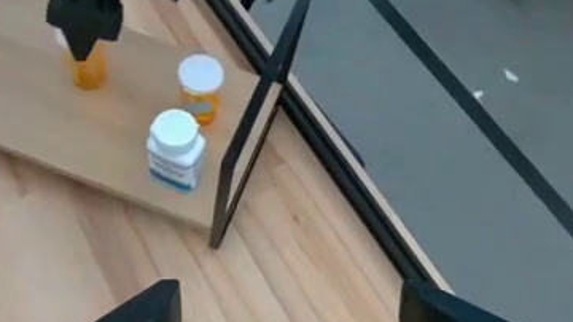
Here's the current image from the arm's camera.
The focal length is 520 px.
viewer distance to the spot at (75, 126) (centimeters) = 53
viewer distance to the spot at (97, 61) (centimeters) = 54
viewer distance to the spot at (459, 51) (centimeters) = 199
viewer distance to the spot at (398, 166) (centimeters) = 169
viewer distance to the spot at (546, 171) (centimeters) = 178
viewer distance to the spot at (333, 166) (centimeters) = 61
